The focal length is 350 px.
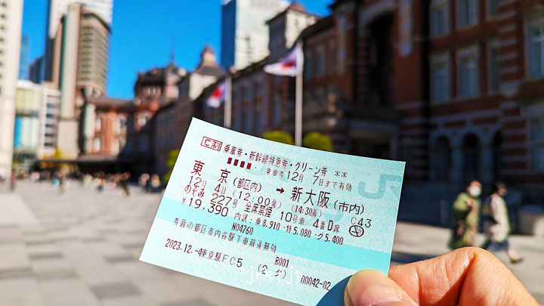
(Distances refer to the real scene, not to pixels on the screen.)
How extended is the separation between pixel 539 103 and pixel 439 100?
20.2ft

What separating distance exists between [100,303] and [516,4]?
66.0 ft

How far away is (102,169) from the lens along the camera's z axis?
240 feet

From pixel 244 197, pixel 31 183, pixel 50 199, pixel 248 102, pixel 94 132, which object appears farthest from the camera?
pixel 94 132

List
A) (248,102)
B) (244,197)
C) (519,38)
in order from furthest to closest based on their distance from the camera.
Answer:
(248,102) → (519,38) → (244,197)

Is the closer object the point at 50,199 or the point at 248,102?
the point at 50,199

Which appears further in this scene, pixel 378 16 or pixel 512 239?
pixel 378 16

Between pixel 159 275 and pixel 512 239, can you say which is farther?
pixel 512 239

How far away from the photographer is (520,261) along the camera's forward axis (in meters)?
7.48

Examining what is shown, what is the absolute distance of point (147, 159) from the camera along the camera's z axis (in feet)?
208

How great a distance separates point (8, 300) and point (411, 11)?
23.1 meters

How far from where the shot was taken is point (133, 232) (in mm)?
10812

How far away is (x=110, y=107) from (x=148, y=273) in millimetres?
75084

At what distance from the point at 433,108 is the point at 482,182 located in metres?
5.18

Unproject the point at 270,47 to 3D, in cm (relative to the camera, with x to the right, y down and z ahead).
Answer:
(-11, -1014, 3394)

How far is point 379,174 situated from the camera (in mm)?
1443

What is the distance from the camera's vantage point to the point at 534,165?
621 inches

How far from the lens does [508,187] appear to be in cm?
1641

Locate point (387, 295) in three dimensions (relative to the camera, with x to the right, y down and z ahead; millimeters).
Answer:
(458, 564, 1397)

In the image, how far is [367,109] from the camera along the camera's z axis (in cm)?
2077

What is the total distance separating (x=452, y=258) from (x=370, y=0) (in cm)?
2578

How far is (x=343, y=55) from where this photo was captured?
25625 millimetres

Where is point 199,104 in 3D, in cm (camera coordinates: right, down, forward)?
(-976, -647, 4738)
